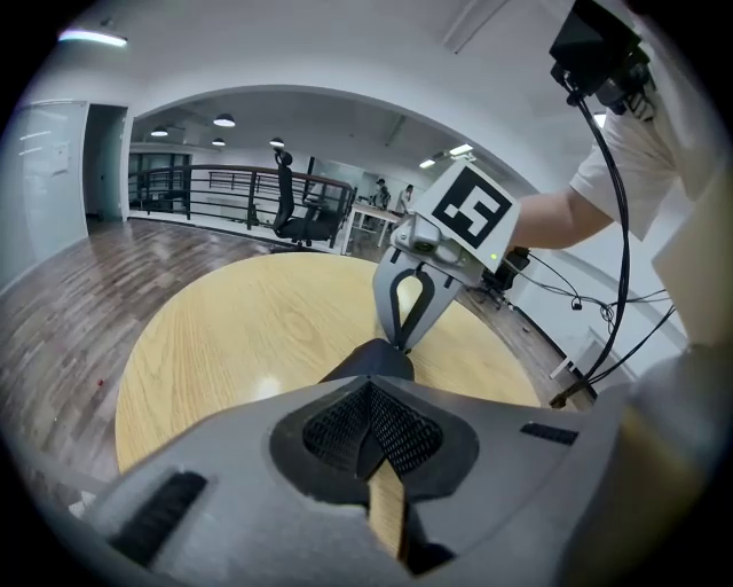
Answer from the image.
Input: I'm trying to tell which is farther from the camera, the spot at 399,294 or the spot at 455,273.
Output: the spot at 399,294
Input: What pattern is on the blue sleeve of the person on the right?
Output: The sleeve is plain white, not blue.
Input: How do the spot at 511,300 and the spot at pixel 371,361 compare, which is closer to the camera?
Output: the spot at pixel 371,361
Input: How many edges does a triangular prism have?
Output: A triangular prism has nine edges.
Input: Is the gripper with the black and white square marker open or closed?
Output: Closed at the tips
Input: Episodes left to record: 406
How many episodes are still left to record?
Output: There are 406 episodes left to record.
Input: how far between the spot at 383,132 and the spot at pixel 371,361
(in cm) Roughly is fine.
Output: ~570 centimeters
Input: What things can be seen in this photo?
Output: A round wooden table, two grippers, a person's arm, black cables, office chairs, a railing, a glass panel and ceiling lights are in view.
